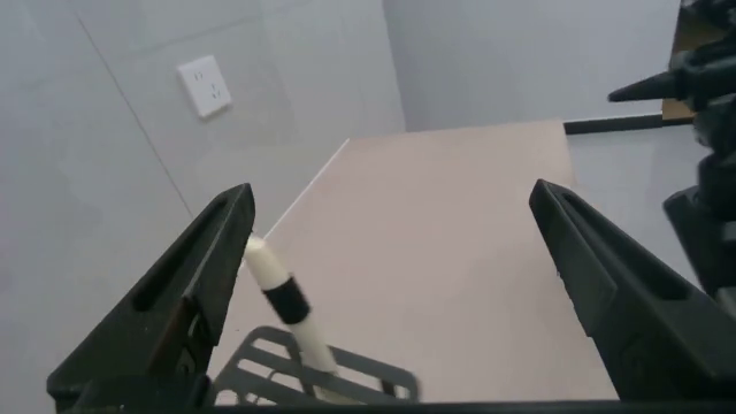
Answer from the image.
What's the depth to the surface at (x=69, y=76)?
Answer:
From the viewpoint of this photo, the surface at (x=69, y=76) is 0.443 metres away.
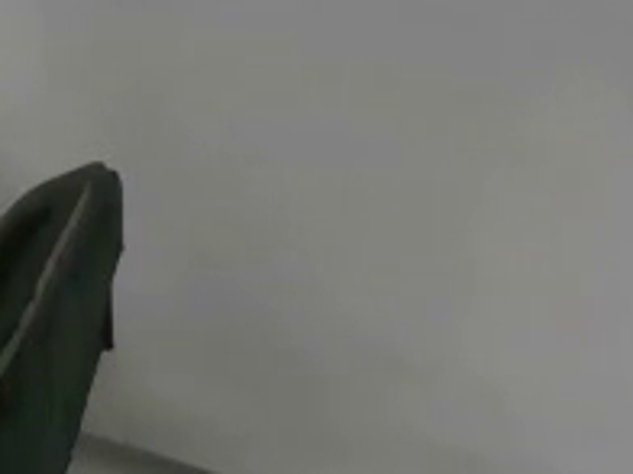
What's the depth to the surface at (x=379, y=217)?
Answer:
From the viewpoint of this photo, the surface at (x=379, y=217) is 0.403 metres away.
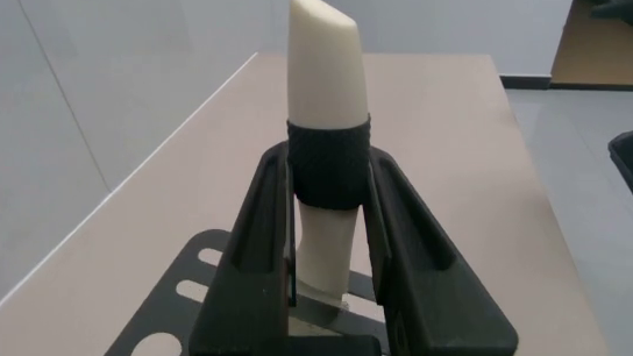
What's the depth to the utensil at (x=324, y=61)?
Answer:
From the viewpoint of this photo, the utensil at (x=324, y=61) is 0.093 metres away.
